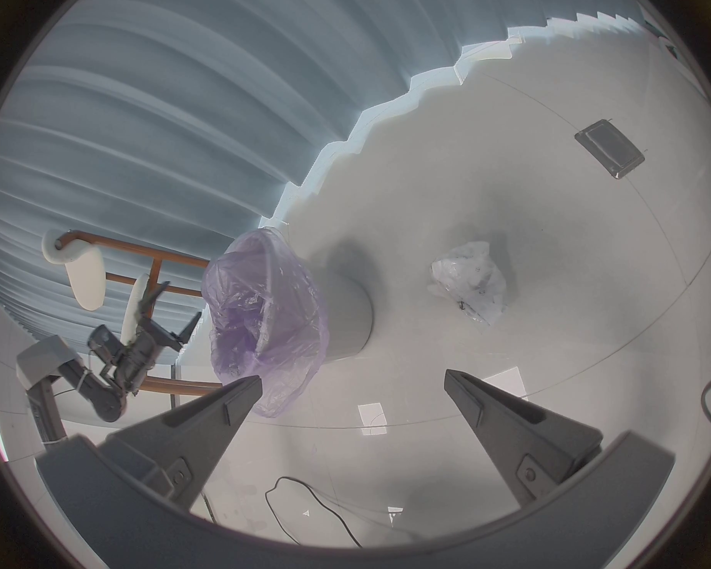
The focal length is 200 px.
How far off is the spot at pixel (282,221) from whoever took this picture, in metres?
0.748 m.
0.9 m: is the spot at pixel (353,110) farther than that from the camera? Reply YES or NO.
NO.
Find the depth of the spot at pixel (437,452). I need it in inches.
10.2 in.
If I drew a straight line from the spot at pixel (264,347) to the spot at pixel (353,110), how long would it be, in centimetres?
70.3 cm.
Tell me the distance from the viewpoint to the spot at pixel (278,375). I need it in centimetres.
20.3 cm.
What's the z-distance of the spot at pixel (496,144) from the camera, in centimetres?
29.1 cm.
